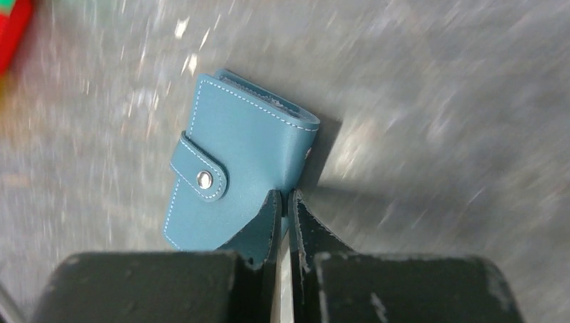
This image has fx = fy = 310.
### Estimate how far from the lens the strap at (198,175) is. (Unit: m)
That's 0.168m.

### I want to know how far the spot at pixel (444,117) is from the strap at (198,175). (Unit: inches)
approx 4.8in

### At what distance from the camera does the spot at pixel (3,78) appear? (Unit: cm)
Depth: 34.5cm.

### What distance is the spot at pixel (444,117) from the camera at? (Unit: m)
That's 0.121m.

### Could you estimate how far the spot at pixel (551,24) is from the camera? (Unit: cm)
Depth: 10.2cm.

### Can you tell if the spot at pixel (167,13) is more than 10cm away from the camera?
yep

